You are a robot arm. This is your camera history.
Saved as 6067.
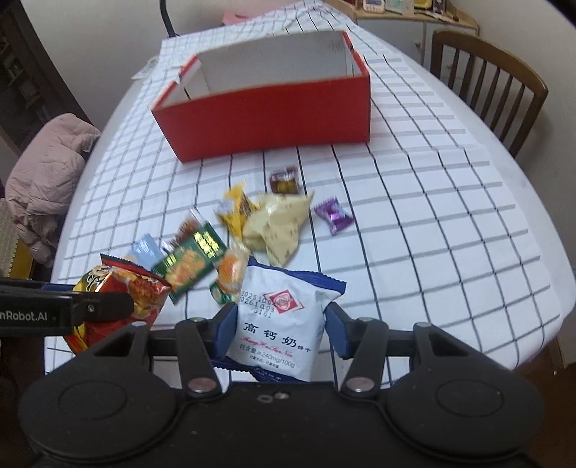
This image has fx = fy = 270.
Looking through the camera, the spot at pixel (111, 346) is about 71 mm away.
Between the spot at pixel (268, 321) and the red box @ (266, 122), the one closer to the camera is the spot at pixel (268, 321).
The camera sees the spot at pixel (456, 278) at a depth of 233 mm.
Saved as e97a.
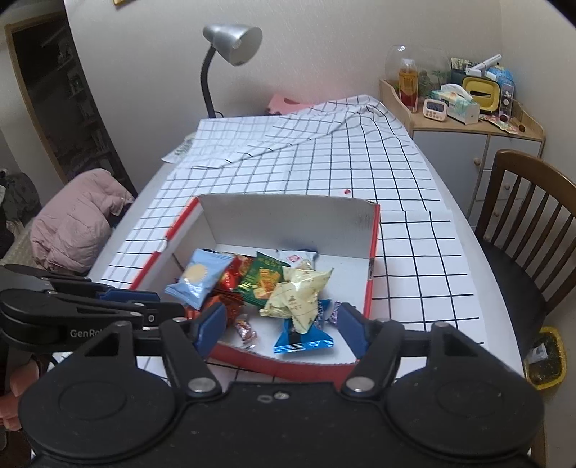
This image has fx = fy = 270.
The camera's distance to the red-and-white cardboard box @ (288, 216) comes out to 396 mm.
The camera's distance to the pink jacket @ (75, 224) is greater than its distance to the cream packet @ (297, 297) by 547 mm.
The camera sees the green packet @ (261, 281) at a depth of 355 mm.
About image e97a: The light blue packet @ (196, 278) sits 332 mm from the camera.
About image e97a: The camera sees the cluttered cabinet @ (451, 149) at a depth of 695 mm.
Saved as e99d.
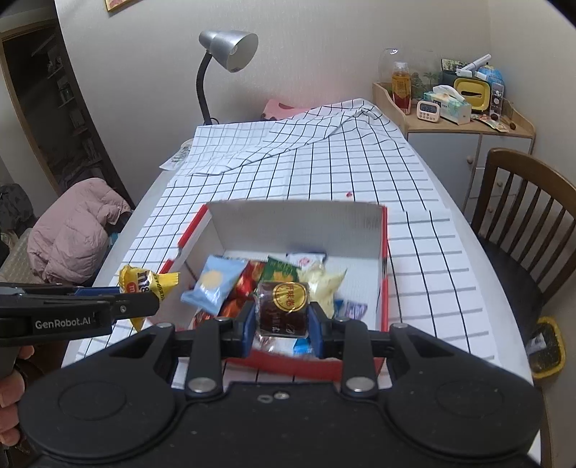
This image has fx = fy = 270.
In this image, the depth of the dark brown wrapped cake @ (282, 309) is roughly 142 mm.
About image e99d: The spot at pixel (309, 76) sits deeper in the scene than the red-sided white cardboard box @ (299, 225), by 478 mm.
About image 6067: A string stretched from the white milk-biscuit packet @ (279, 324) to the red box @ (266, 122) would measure 271 mm.
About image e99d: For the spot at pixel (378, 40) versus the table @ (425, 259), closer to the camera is the table @ (425, 259).
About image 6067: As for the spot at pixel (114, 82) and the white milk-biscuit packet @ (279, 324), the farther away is the spot at pixel (114, 82).
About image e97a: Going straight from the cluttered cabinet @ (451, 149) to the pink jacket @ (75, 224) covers 1398 mm.
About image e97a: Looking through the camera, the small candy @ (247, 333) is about 340 mm away.
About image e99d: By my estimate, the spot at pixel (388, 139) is 697 mm from the camera.
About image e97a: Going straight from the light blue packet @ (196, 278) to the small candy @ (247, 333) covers 99 mm.
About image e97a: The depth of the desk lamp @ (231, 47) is 585 mm.
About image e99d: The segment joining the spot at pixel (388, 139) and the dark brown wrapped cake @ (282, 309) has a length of 721 mm.
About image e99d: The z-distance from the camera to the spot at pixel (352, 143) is 722 mm.
